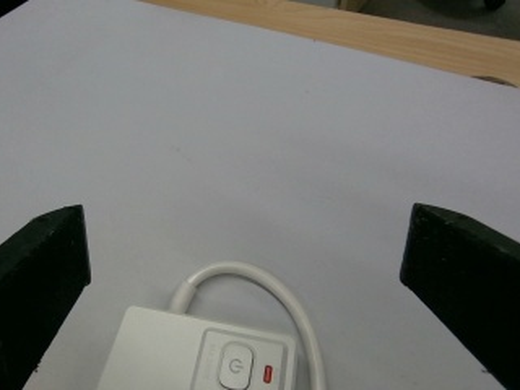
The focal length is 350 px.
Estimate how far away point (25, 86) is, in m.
0.359
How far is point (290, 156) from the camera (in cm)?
25.0
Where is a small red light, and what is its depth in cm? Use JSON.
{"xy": [268, 368], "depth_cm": 14.8}
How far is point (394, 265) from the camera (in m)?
0.193
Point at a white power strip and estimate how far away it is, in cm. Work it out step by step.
Position in the image: (177, 351)
Edges: (112, 348), (294, 348)
Size in pixels = 294 - 112 = 182 px
Real size ~ 8.4 cm
Distance from the camera = focal length * real size / size in pixels = 350 * 8.4 / 182 = 16.2 cm
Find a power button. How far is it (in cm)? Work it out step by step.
Position in the image: (236, 355)
Edges: (221, 364), (251, 369)
Size in pixels = sqrt((251 - 221)**2 + (369 - 364)**2) = 30 px
Real size ~ 1.3 cm
Distance from the camera = focal length * real size / size in pixels = 350 * 1.3 / 30 = 15.2 cm
